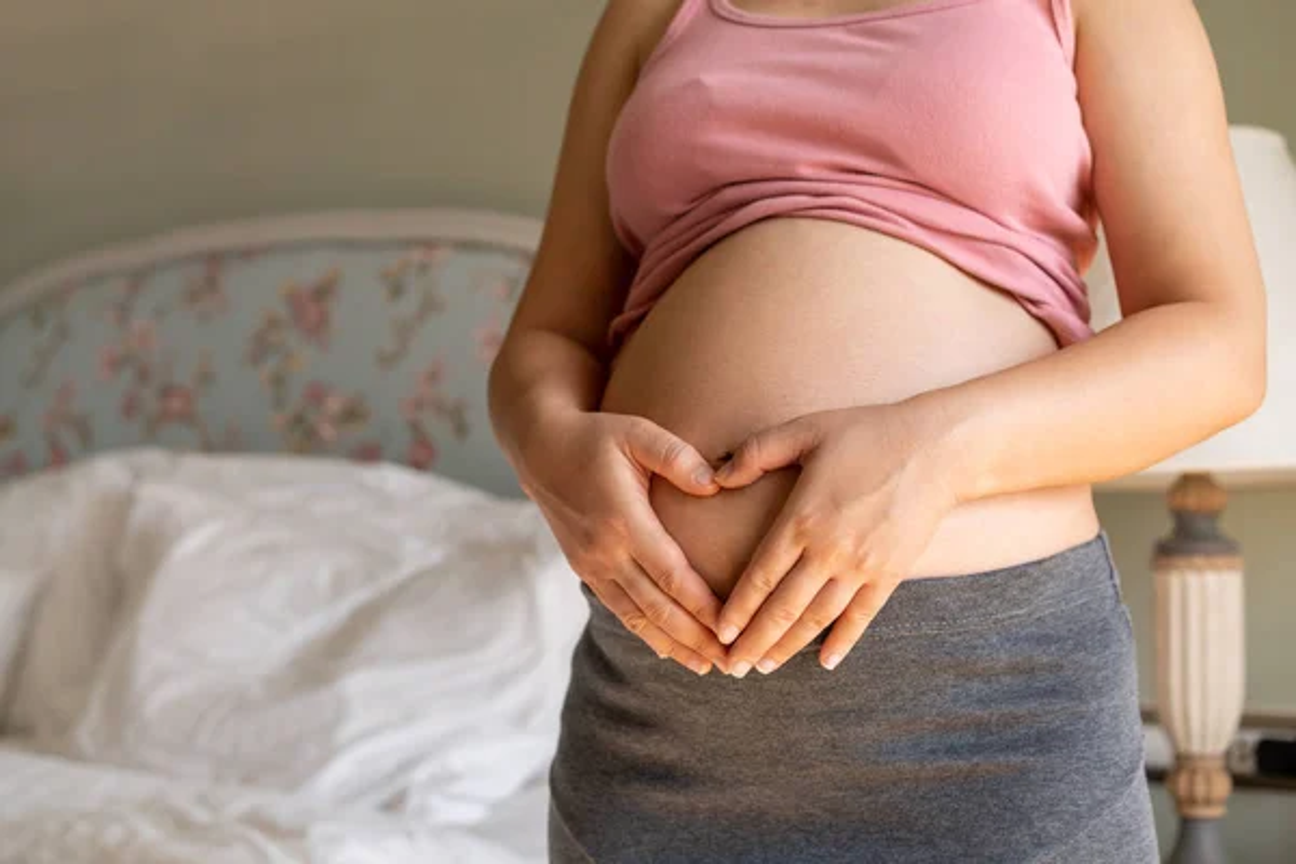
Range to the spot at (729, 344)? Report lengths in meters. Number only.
1.587

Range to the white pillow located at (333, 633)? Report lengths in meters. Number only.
2.561

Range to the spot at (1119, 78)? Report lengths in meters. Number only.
1.611

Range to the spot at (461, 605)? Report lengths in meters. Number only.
2.514

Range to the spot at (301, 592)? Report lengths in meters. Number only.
2.630

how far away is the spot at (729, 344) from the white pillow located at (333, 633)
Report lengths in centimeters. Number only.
110.4

